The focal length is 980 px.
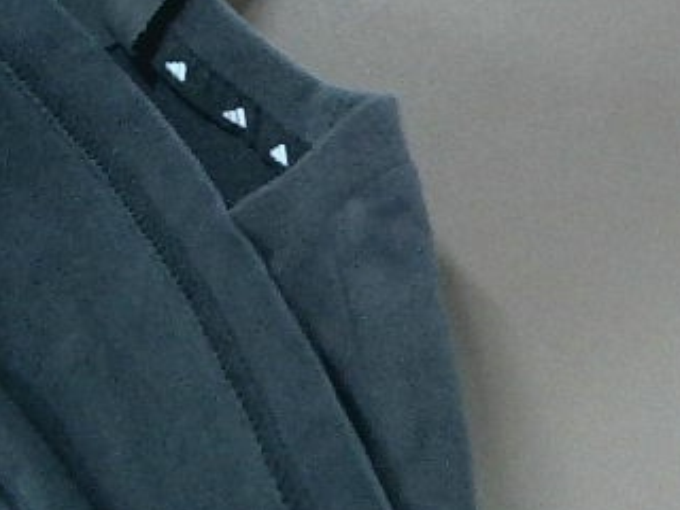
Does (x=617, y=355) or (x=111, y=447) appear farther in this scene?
(x=617, y=355)

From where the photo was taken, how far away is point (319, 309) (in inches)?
8.06

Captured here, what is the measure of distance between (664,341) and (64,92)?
0.161 m

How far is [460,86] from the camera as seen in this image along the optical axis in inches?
10.03

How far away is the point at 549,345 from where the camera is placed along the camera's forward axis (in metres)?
0.256

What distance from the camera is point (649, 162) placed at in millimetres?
250

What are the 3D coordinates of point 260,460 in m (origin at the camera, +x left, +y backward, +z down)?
(0.016, -0.204, 0.042)

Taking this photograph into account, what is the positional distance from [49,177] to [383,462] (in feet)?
0.332

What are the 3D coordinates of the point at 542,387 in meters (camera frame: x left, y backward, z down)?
(-0.053, -0.256, 0.034)

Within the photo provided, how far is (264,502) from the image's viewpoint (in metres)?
0.203

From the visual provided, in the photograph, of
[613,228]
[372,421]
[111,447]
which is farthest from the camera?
[613,228]

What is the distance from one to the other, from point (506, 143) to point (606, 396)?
0.231 feet

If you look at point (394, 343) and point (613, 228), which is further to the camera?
point (613, 228)

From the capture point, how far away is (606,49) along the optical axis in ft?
0.820

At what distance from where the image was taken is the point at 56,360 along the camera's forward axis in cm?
22.7

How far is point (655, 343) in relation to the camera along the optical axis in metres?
0.252

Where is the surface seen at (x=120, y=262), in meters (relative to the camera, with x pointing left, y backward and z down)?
(0.049, -0.223, 0.002)

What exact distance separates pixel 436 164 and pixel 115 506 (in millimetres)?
114

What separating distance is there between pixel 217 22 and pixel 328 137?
5.2 centimetres

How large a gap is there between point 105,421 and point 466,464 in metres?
0.083

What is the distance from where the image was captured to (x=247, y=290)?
21.1 centimetres

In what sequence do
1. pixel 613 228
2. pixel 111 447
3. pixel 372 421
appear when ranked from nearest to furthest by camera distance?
pixel 372 421, pixel 111 447, pixel 613 228

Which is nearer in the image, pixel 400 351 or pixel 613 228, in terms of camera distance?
pixel 400 351
